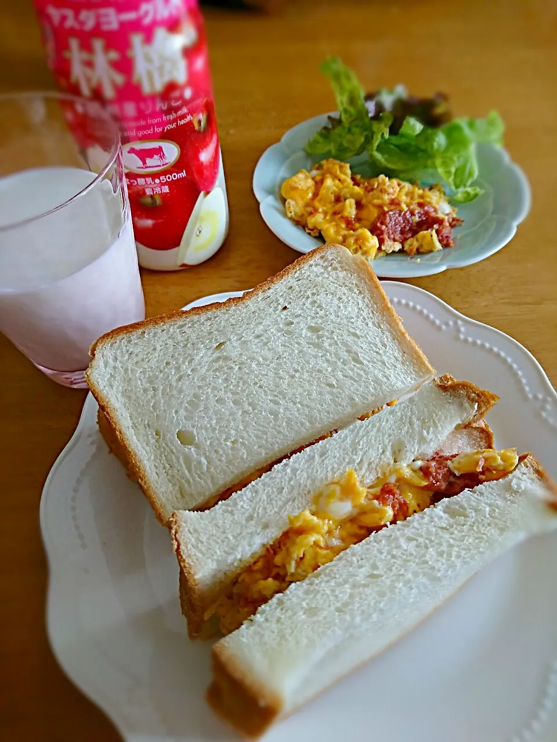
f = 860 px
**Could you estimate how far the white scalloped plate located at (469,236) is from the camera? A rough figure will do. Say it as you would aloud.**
forty-three centimetres

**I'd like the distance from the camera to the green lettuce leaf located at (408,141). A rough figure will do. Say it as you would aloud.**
forty-five centimetres

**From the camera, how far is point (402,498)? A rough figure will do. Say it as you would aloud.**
thirty-two centimetres

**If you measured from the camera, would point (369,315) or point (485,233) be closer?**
point (369,315)

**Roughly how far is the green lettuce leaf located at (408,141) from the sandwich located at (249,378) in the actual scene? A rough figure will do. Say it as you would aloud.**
eighteen centimetres

